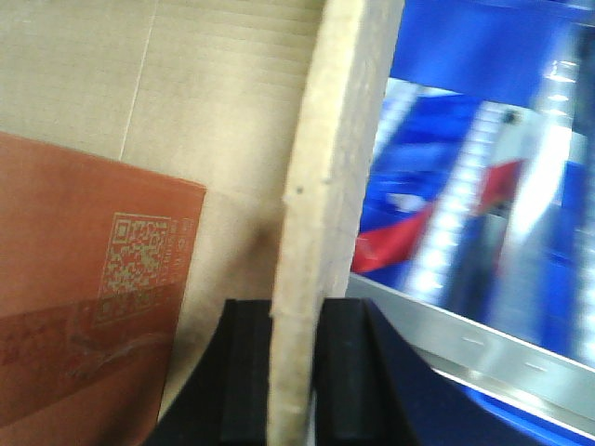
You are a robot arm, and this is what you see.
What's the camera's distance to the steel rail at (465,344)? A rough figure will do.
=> Approximately 40 cm
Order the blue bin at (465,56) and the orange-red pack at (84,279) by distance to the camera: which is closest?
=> The orange-red pack
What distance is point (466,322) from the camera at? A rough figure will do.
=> Approximately 39 cm
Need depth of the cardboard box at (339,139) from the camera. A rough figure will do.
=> Approximately 8 cm
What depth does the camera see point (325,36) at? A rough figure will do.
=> Approximately 8 cm
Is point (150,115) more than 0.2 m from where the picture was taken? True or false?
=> True
